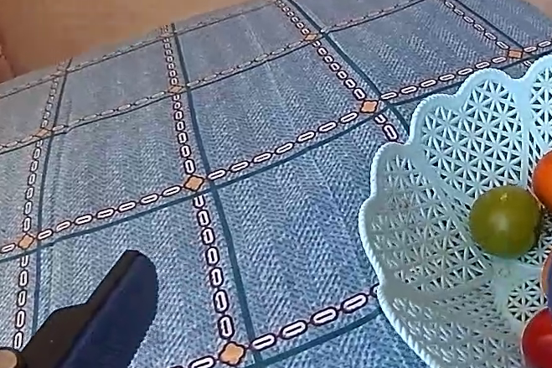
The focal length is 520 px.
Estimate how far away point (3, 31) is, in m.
1.017
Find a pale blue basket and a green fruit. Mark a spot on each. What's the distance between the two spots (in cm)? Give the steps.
Pale blue basket: pixel (456, 303), depth ≈ 20.9 cm
Green fruit: pixel (508, 215), depth ≈ 22.1 cm
Offset in the image plane ≈ 4.3 cm
Depth offset = 22.1 - 20.9 = 1.2 cm
Total distance = sqrt(offset in the image plane^2 + depth offset^2) = sqrt(4.3^2 + 1.2^2) = 4.5 cm
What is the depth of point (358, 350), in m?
0.215
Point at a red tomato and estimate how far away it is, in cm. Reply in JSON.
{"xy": [545, 348], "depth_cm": 17.3}
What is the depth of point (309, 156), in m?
0.329
